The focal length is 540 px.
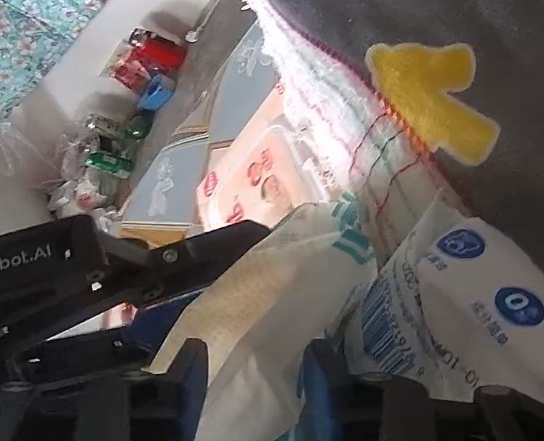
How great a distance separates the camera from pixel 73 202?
1.760 m

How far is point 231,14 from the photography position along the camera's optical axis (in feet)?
4.965

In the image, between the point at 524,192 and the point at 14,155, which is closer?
the point at 524,192

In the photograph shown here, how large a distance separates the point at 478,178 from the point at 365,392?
0.197 ft

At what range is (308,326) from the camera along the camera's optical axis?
0.133 metres

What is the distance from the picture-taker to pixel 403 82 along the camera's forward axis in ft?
0.487

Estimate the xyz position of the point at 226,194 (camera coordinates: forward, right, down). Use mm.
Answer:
(251, -21, -12)

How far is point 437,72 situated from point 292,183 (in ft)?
0.273

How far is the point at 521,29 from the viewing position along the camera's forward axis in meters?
0.127

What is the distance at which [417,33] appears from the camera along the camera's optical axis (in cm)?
15.1

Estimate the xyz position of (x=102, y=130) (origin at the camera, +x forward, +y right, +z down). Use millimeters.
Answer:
(1764, -572, -307)

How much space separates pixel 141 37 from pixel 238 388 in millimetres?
1663

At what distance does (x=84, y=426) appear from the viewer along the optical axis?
74mm

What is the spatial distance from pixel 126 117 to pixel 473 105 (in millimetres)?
1816

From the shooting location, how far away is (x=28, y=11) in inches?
58.14

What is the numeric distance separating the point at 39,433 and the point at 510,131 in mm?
119

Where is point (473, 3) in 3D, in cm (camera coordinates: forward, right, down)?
(14.0, 5.8, -6.2)

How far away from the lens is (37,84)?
5.437 ft

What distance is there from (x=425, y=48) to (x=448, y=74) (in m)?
0.013
